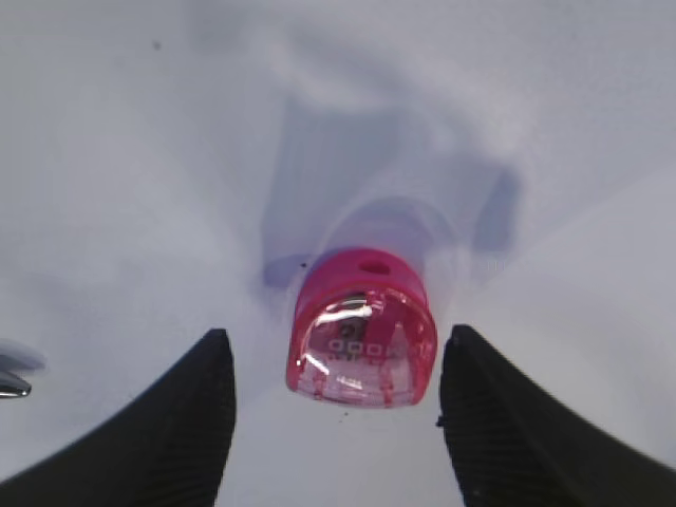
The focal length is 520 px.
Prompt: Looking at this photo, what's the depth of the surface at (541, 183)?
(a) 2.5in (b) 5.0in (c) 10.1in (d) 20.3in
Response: b

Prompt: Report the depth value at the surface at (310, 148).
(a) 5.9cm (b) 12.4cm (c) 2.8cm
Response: b

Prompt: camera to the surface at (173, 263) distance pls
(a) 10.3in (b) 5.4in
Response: b

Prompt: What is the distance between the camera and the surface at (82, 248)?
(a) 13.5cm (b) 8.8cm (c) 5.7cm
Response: a

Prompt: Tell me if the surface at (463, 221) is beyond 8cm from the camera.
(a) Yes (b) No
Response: a

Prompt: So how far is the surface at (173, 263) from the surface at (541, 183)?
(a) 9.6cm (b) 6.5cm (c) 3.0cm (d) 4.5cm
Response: a

